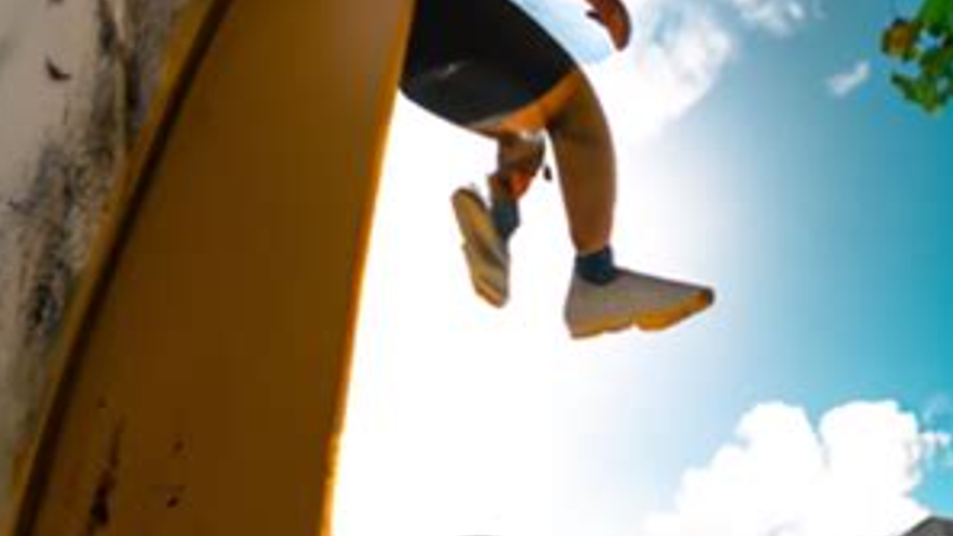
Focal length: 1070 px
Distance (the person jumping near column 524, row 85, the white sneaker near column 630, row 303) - 0.56 m
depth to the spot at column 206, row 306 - 1.17 m
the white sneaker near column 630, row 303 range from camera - 2.31 m
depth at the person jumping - 2.00 m
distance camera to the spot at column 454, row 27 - 1.91 m
